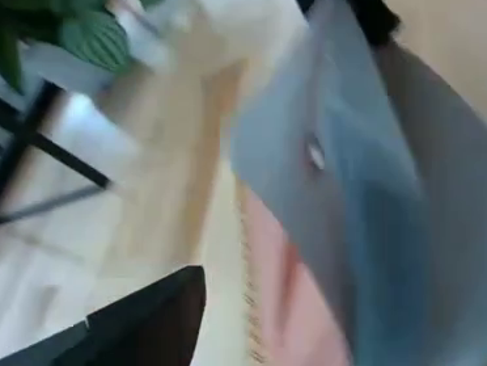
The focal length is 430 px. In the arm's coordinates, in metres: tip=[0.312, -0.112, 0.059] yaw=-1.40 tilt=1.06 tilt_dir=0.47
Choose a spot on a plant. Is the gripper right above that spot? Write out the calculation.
Plant: pixel (37, 4)
Spot straight below the gripper: (346, 284)
Gap right in the picture ≈ -0.254 m
Gap up in the picture ≈ 0.305 m
Picture right, in the arm's axes = (cos(yaw), sin(yaw)) = (cos(-1.40), sin(-1.40)) = (0.170, -0.985)
Picture up, in the arm's axes = (-sin(yaw), cos(yaw)) = (0.985, 0.170)
Move = gap right × picture right + gap up × picture up = -0.254 × (0.170, -0.985) + 0.305 × (0.985, 0.170) = (0.257, 0.302) m
Goal = tip + move = (0.312, -0.112) + (0.257, 0.302) = (0.569, 0.190) m
Distance to move = √(0.257² + 0.302²) = 0.397 m
Lined up (within 0.02 m)? 0.397 ≥ 0.02, so no
